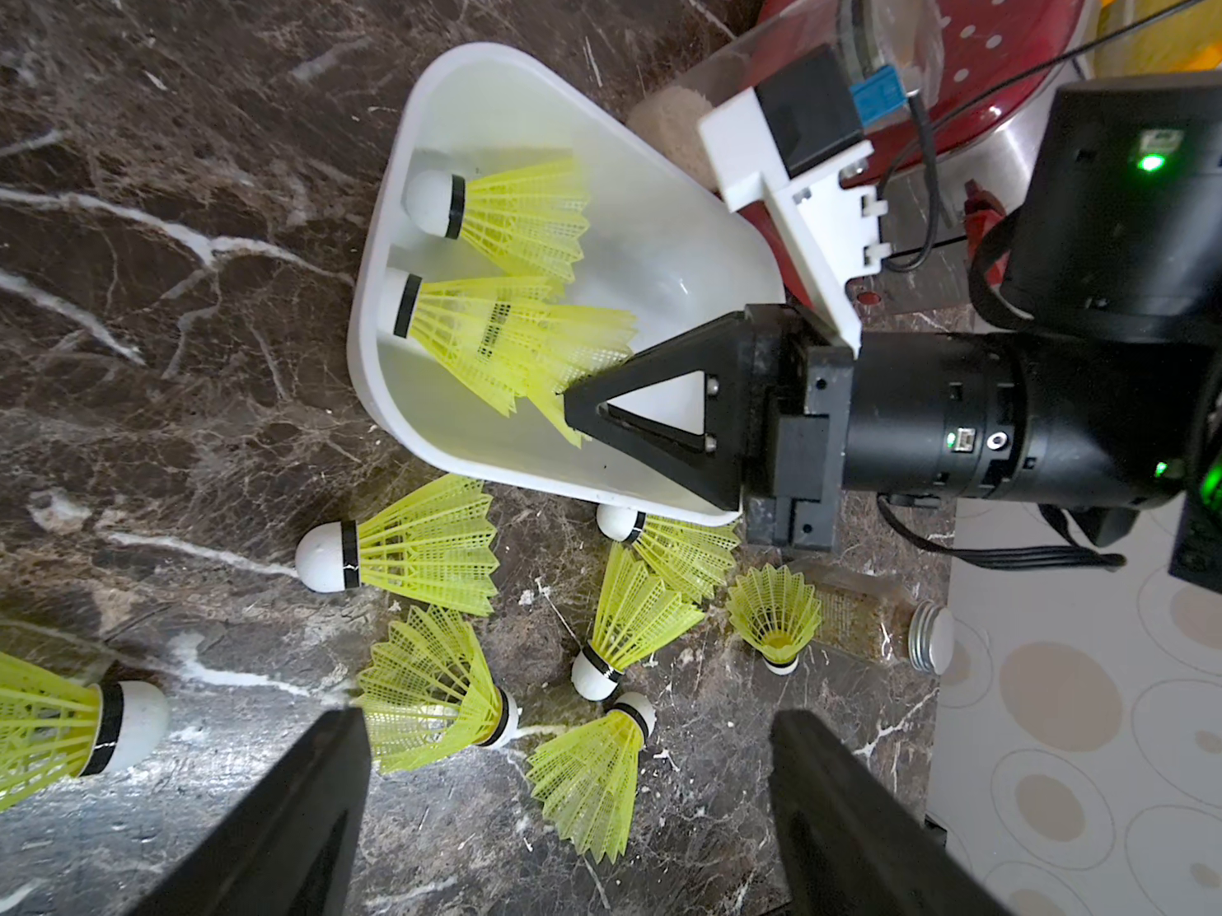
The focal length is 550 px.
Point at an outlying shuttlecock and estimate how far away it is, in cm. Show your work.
Location: (582, 773)
Edges: (530, 756), (636, 781)
Apparent span = √((636 - 530)² + (781 - 756)²) = 109 px
Real span ≈ 5.9 cm
Distance = focal length × real span / apparent span = 550 × 5.9 / 109 = 29.8 cm
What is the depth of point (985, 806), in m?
0.646
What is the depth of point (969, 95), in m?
0.276
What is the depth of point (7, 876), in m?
0.185
